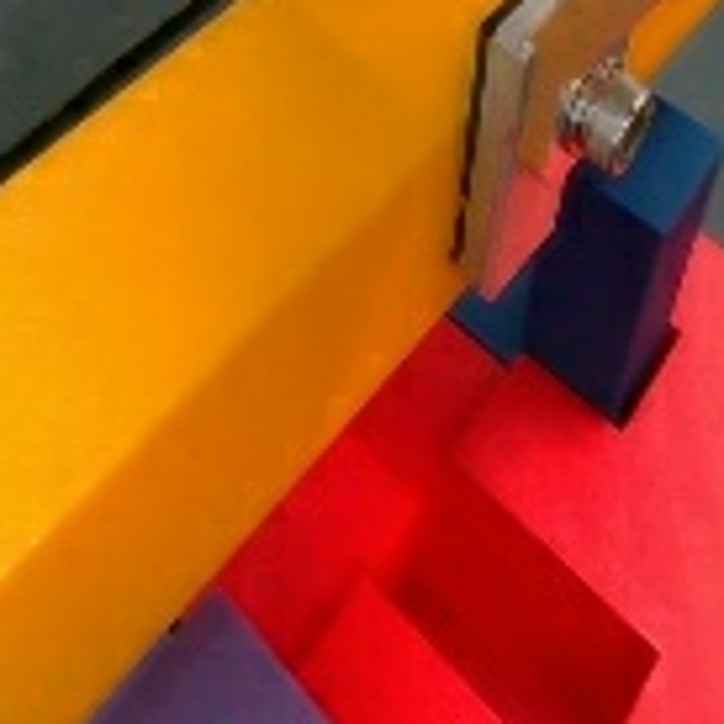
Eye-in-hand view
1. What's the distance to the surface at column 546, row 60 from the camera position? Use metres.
It's roughly 0.106 metres from the lens.
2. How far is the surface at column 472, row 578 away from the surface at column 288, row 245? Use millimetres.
I'd say 152 millimetres.
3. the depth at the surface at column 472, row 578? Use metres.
Depth: 0.239 metres.
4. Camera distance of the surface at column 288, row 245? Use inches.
The surface at column 288, row 245 sits about 4.1 inches away.
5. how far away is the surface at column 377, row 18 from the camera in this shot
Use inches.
The camera is 4.9 inches from the surface at column 377, row 18.
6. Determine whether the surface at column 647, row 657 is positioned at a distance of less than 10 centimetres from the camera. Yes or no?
no
